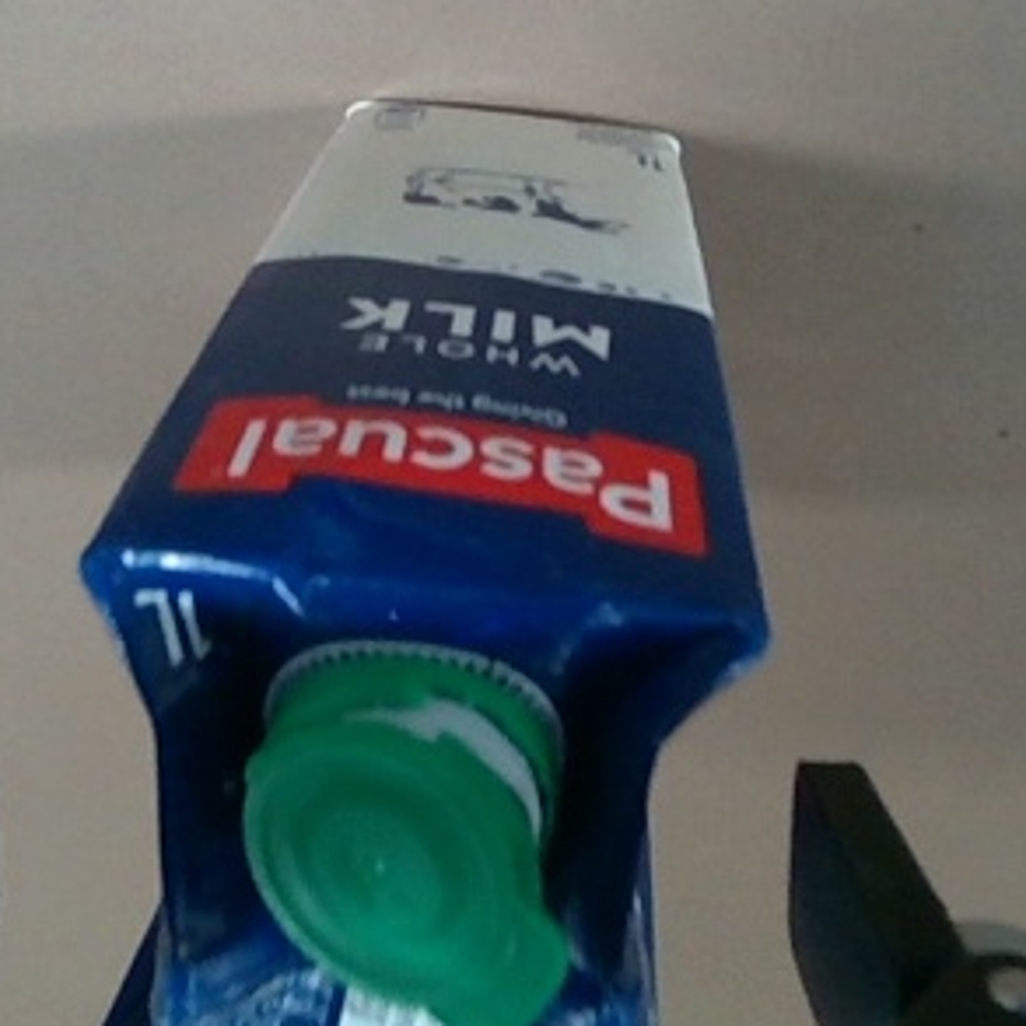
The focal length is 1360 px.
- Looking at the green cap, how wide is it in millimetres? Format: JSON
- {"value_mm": 26}
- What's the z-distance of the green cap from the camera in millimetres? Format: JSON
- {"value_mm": 116}
